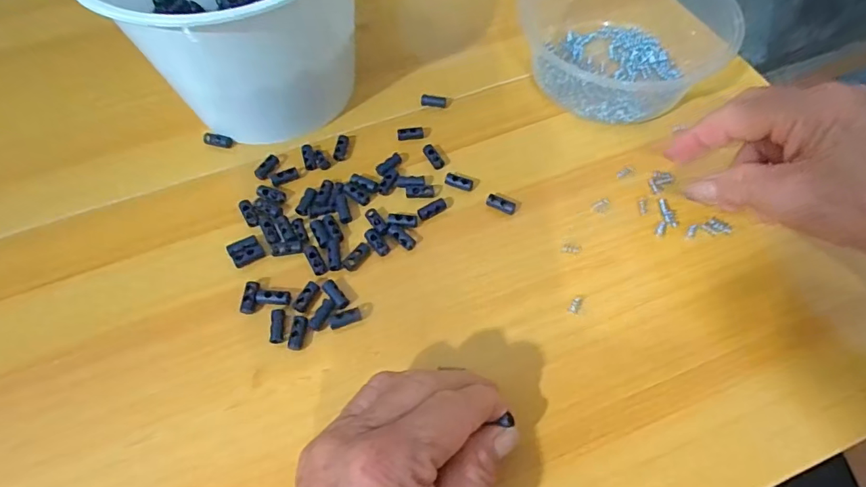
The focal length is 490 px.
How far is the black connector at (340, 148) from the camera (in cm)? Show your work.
Endpoints: (344, 135), (338, 161)
True span ≈ 1.9 cm
Span in the image = √((344 − 338)² + (161 − 135)²) = 27 px
Depth = focal length × true span / span in the image = 490 × 1.9 / 27 = 34.5 cm
